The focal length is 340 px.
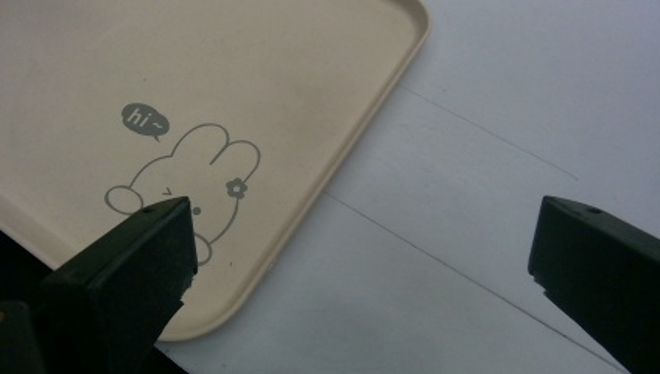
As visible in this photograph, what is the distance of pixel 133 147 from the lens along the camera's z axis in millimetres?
191

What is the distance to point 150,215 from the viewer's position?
0.079 m

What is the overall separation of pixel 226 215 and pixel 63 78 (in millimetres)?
140

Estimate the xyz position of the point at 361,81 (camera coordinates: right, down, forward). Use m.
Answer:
(0.021, -0.068, 0.221)

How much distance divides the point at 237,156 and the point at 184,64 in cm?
7.7

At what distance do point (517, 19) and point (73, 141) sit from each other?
0.316m

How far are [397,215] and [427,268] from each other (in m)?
0.032

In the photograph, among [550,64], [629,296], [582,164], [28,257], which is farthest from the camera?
[550,64]

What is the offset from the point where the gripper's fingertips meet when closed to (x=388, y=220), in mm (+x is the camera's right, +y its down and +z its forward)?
(24, 12, 74)

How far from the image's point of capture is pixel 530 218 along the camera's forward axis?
19.4 cm

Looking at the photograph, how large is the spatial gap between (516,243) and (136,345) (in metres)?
0.187

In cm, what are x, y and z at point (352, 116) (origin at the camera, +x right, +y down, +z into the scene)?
(1.4, -4.4, 21.0)

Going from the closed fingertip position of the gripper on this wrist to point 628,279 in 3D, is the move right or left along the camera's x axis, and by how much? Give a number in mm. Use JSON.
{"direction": "right", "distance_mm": 50}

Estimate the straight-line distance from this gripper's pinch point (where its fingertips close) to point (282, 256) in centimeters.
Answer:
7.6

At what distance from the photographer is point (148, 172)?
0.186 meters

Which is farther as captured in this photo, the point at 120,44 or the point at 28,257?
the point at 120,44

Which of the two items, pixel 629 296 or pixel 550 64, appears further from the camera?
pixel 550 64

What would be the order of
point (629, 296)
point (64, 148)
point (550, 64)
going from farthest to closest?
point (550, 64) → point (64, 148) → point (629, 296)

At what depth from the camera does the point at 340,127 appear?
0.678 feet

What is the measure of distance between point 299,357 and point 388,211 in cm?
8.7

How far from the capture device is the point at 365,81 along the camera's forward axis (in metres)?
0.222

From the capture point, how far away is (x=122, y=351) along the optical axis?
6.1cm

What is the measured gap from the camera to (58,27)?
0.224 meters

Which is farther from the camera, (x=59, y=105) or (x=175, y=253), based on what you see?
(x=59, y=105)

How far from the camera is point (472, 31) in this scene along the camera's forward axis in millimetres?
250

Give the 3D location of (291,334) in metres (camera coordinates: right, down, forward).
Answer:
(-0.018, 0.070, 0.160)

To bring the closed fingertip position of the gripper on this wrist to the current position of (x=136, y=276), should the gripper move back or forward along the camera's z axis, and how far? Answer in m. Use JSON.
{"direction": "back", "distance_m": 0.047}
